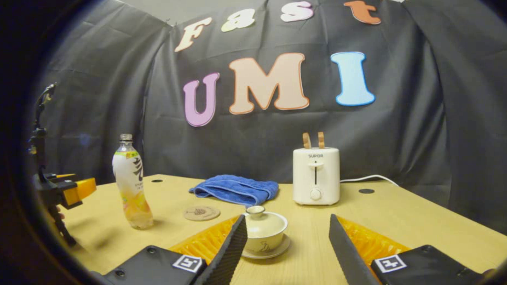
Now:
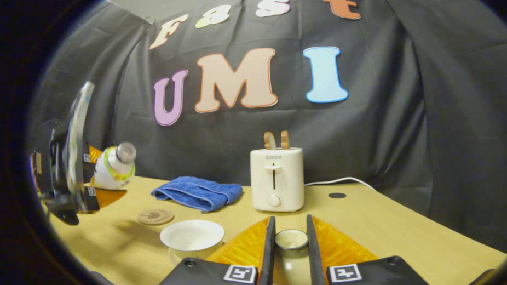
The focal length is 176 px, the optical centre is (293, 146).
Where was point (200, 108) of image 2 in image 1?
[234, 110]
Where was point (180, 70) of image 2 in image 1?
[211, 73]
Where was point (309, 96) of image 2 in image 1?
[338, 99]
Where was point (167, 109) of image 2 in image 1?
[199, 110]
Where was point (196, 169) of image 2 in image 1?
[230, 168]
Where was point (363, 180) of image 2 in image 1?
[389, 177]
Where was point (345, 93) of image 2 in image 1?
[372, 97]
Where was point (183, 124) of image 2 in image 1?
[215, 125]
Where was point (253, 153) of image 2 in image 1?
[295, 151]
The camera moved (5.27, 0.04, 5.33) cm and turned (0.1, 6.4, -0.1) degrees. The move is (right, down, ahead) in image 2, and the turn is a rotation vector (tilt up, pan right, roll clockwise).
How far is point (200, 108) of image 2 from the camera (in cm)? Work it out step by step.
Match in image 1: (234, 110)
Lens distortion: too large to triangulate
Depth by eye ≈ 69.6 cm
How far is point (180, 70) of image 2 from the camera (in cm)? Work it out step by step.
Match in image 1: (211, 73)
Lens distortion: too large to triangulate
Depth by eye ≈ 69.9 cm
